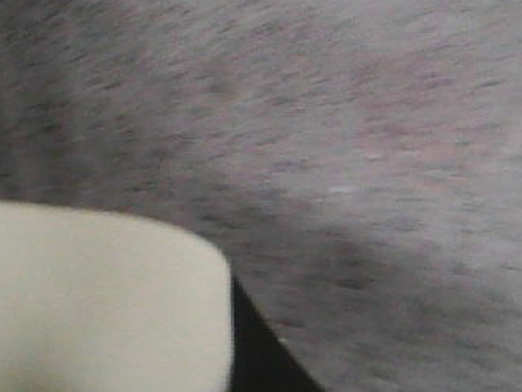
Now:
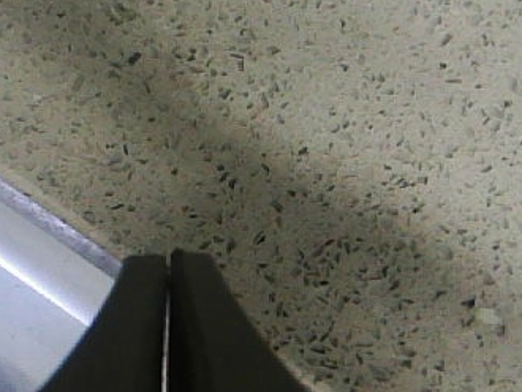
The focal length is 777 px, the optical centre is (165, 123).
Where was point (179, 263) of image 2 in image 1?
on the gripper
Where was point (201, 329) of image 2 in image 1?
on the gripper
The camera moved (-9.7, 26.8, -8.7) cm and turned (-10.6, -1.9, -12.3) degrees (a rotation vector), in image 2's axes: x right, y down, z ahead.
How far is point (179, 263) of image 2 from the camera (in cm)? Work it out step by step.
In image 1: it moves with the camera, so can't triangulate
Depth: about 10.8 cm
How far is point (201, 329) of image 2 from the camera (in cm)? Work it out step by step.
In image 1: it moves with the camera, so can't triangulate
Depth: about 8.9 cm
